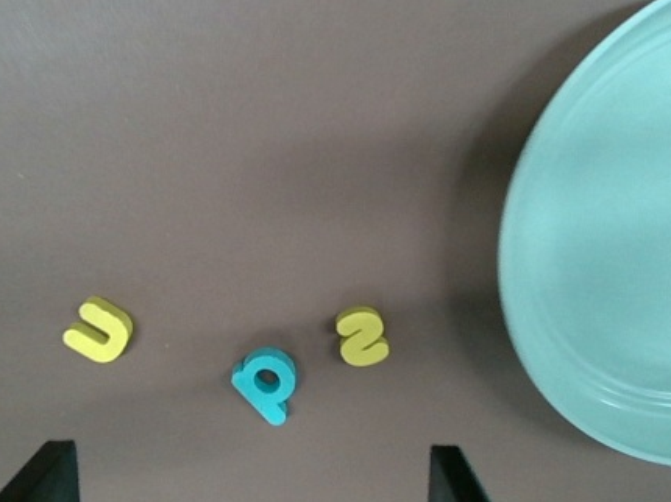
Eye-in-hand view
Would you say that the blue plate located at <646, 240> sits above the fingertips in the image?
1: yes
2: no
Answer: 1
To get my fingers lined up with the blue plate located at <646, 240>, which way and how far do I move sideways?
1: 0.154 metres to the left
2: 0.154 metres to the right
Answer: 2
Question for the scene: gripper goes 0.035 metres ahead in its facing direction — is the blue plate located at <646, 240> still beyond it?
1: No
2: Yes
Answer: 2
